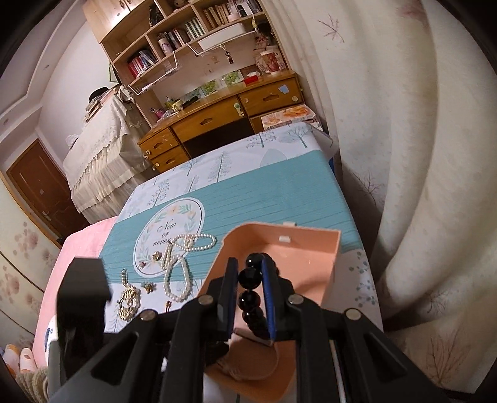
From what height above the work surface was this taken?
It's 8.3 inches up.
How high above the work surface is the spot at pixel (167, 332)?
It's 6.0 inches up.
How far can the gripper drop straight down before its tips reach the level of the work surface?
I'd estimate 4.0 inches.
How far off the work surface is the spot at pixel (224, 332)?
It's 5.7 inches up.
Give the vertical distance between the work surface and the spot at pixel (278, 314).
It's 5.4 inches up.
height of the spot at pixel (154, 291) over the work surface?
It's 0.0 inches up.
